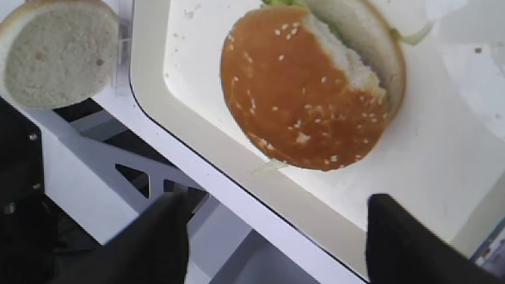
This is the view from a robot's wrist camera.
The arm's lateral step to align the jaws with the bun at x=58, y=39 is 15.0 cm to the left.
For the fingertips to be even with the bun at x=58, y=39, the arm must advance 19.2 cm.
